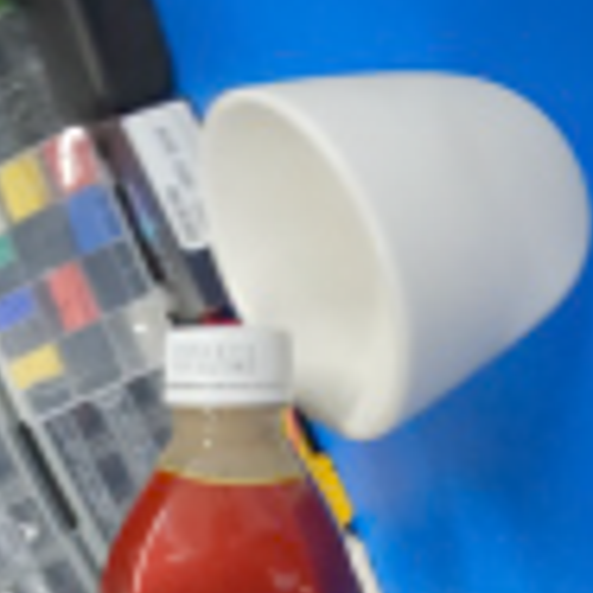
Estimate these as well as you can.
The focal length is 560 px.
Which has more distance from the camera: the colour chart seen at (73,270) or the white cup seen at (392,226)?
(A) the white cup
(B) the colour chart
B
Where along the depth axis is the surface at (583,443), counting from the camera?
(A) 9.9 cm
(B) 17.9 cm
B
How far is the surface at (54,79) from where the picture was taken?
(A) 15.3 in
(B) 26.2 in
A
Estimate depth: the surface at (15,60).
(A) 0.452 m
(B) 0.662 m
A
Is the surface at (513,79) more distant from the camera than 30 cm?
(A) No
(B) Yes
A
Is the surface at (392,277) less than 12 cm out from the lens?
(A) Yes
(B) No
A
